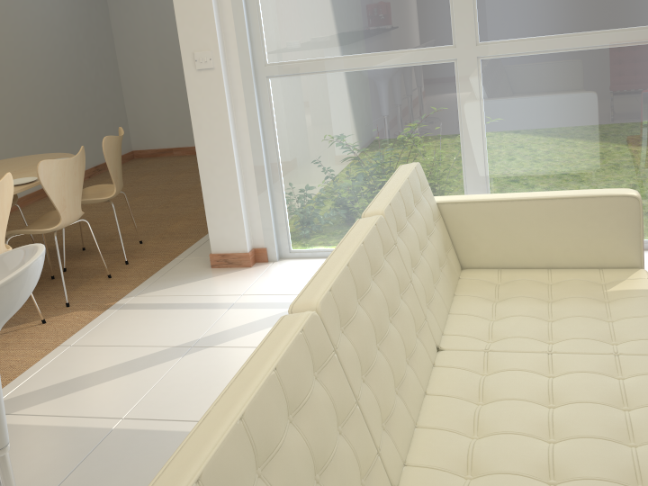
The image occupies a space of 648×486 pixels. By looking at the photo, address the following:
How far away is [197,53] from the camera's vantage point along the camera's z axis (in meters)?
4.81

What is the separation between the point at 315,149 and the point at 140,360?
1.76 meters

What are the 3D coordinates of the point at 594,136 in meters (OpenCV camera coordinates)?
(1.54, -0.61, 4.52)

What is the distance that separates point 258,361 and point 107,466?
67.9 inches

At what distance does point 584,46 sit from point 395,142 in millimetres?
1214

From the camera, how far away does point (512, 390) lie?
2.35 m

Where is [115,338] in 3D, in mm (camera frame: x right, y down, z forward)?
(-1105, 506, 4272)

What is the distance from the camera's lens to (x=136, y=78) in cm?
956

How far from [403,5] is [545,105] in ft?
3.30

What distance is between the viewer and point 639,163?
4499mm

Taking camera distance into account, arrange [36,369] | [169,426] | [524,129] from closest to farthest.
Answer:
[169,426]
[36,369]
[524,129]

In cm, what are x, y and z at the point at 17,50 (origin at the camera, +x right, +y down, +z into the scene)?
(-303, -190, 777)

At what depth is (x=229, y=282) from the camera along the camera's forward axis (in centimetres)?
494

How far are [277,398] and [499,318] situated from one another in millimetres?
1533

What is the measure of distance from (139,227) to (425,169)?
108 inches

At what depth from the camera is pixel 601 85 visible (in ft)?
14.5

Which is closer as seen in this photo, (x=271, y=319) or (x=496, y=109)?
(x=271, y=319)

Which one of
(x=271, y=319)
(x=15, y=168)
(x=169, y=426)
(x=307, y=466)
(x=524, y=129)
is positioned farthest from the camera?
(x=15, y=168)

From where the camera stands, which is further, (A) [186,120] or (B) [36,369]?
(A) [186,120]

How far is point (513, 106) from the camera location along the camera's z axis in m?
4.58

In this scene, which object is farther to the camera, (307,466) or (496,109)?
(496,109)

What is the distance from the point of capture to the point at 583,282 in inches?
122

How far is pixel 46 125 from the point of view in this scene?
820 centimetres
